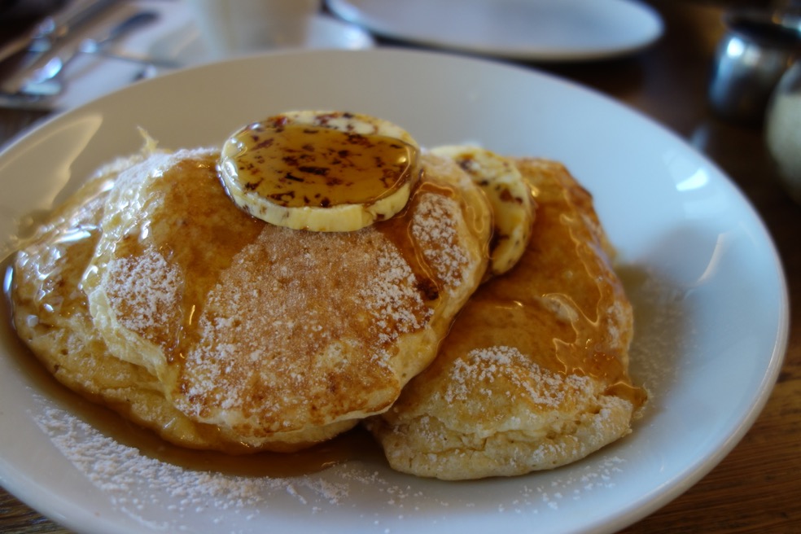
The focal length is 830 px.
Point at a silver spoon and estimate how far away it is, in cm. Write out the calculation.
Location: (94, 48)
Endpoints: (23, 90), (158, 17)
Span in the image = √((158 − 23)² + (90 − 17)²) = 153 px
Real span ≈ 7.5 cm
Distance = focal length × real span / span in the image = 830 × 7.5 / 153 = 40.7 cm
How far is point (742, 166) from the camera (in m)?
0.384
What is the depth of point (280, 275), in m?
0.215
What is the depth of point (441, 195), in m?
0.234
